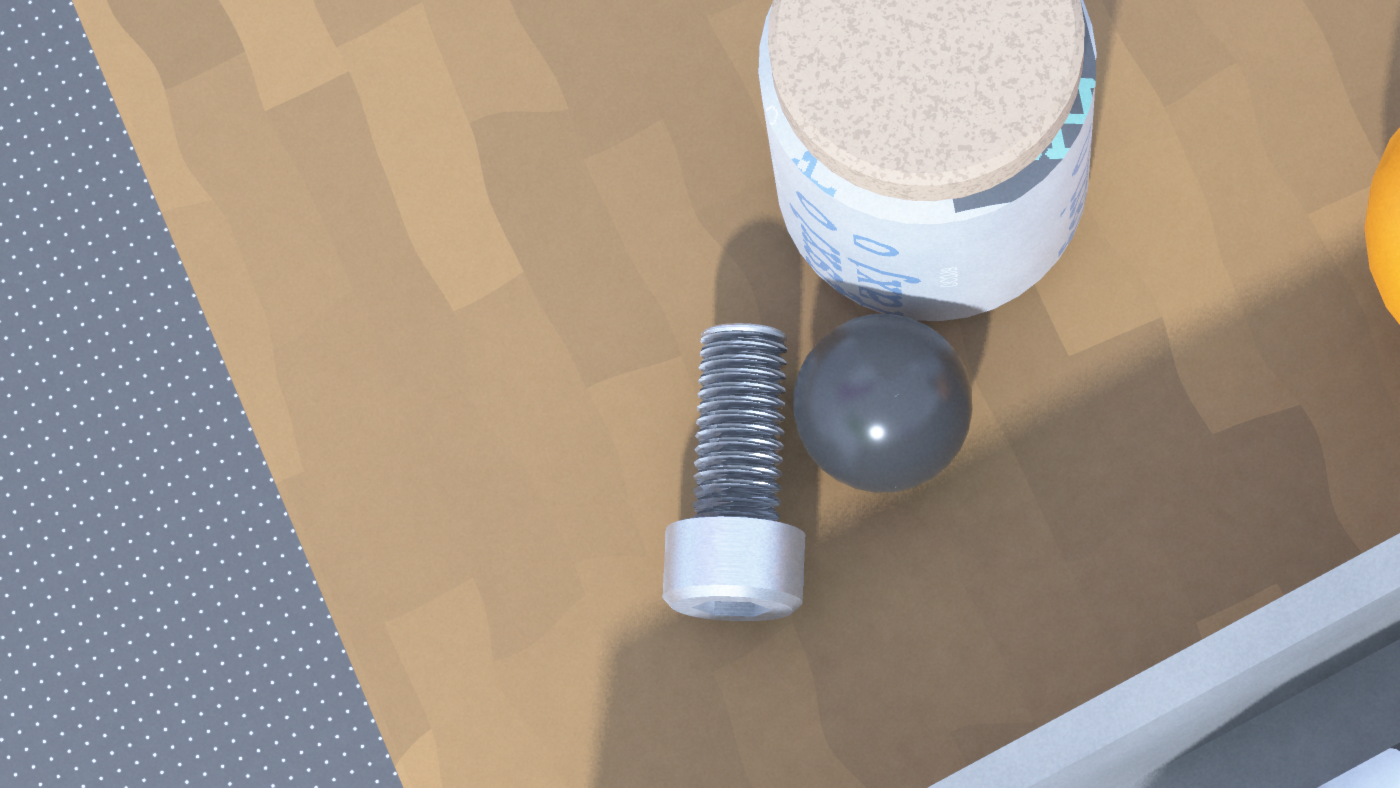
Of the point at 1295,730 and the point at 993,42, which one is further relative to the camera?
the point at 1295,730

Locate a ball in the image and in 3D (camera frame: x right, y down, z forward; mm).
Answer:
(883,403), at (40, 2, 954)

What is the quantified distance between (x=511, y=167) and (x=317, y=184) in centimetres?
4.5

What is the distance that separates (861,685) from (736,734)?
30 mm

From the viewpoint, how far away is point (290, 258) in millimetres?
1013

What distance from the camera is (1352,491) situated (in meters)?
0.983

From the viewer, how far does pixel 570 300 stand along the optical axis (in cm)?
100.6

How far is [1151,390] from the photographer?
0.992 m

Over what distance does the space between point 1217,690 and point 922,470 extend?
9.4cm

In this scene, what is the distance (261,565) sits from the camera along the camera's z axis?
189.9 centimetres

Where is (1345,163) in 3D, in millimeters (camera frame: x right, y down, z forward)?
(147, -53, 1002)

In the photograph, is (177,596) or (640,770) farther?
(177,596)

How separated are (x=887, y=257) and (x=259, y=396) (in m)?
0.155

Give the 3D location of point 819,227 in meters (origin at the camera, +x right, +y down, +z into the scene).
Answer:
(0.026, -0.036, 0.955)

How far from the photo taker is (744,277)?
1.004m

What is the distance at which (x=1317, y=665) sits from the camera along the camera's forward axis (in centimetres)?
94.4

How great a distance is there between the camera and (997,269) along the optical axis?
3.159 feet
